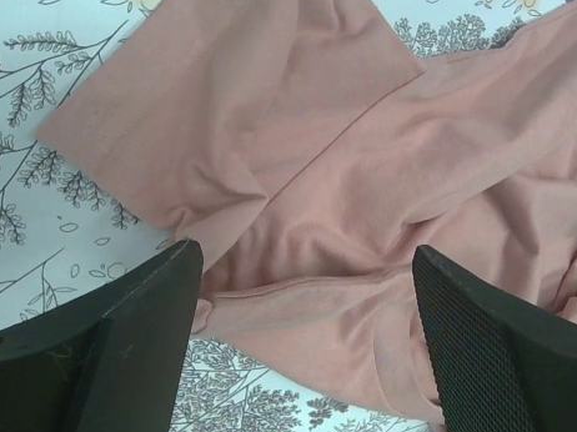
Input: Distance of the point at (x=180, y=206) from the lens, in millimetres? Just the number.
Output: 223
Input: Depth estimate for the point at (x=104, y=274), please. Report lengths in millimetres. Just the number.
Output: 229
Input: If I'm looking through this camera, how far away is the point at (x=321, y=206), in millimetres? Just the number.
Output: 256
